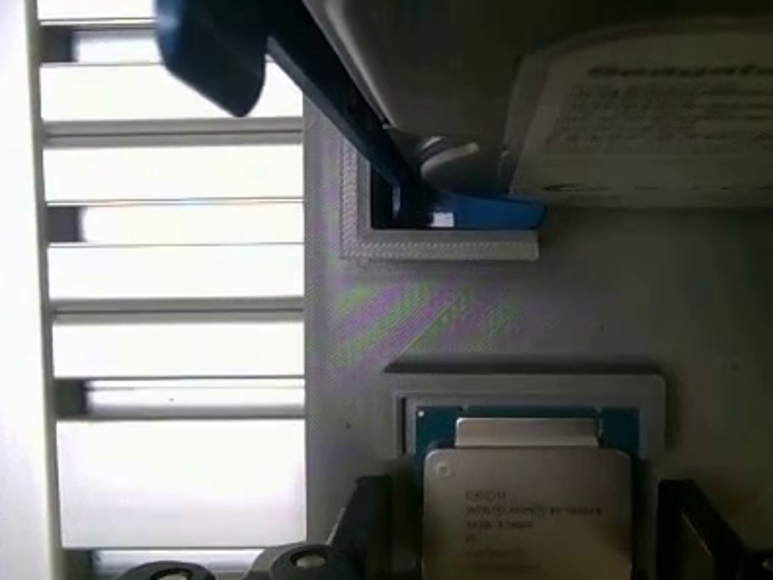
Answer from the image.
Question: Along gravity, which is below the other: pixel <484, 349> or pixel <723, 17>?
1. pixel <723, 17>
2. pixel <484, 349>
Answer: 2. pixel <484, 349>

